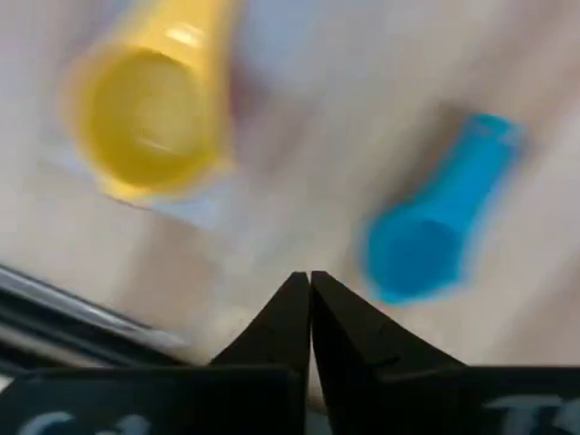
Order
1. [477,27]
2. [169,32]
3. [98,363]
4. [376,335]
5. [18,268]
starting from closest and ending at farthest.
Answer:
[376,335]
[169,32]
[477,27]
[18,268]
[98,363]

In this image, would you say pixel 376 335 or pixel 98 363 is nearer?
pixel 376 335

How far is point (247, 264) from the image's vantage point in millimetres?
302

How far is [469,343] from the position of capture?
340 millimetres

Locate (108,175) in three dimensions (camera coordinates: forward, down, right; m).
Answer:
(0.204, -0.022, -0.097)

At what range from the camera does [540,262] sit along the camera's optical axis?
0.309m

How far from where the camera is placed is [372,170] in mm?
274

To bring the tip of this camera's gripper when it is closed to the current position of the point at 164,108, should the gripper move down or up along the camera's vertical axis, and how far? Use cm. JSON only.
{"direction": "up", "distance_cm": 8.1}

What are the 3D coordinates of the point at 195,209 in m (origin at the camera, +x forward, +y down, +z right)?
(0.282, -0.006, -0.069)

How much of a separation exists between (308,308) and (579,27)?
0.269m

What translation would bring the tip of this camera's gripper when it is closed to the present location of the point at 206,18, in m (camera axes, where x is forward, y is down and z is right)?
(0.071, -0.113, -0.044)

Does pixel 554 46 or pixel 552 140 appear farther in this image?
pixel 552 140

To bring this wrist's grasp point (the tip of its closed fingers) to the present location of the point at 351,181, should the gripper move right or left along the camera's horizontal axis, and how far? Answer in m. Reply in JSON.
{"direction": "right", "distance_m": 0.037}

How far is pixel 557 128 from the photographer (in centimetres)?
26.7

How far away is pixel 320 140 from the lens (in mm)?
264

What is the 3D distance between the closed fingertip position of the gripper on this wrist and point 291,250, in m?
0.189

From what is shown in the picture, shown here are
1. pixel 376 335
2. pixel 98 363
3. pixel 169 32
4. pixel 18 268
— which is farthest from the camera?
pixel 98 363

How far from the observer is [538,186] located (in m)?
0.283

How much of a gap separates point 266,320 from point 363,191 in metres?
0.217

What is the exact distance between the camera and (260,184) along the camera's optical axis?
0.905ft

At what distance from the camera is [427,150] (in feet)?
0.883

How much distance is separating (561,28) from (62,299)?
1.313 ft

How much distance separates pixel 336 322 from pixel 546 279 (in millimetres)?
309

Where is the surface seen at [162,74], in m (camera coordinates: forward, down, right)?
(0.203, -0.075, -0.067)

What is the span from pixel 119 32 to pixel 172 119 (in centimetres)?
7.0

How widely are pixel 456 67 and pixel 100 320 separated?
12.88 inches

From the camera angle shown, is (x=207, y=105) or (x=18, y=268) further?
(x=18, y=268)
